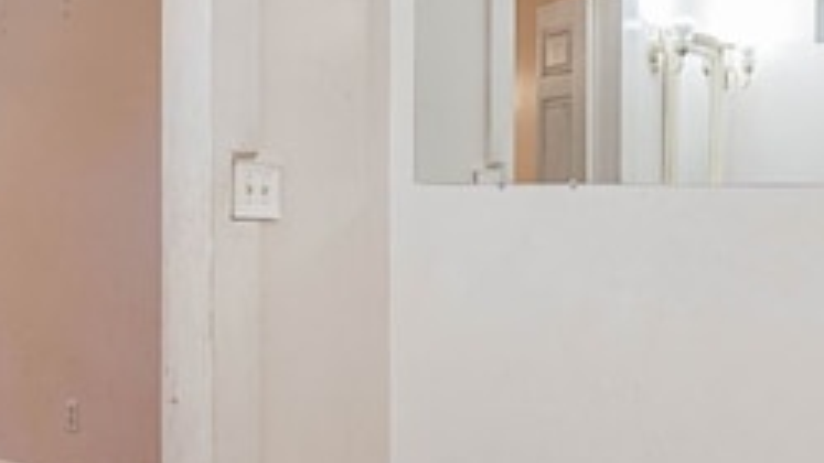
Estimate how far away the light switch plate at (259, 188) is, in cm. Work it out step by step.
Edges: (253, 154), (253, 222)
Actual size ≈ 15.3 cm
Apparent size = 222 - 154 = 68 px
Focal length ≈ 1000 px
Depth = focal length · actual size / apparent size = 1000 · 15.3 / 68 = 225.0 cm
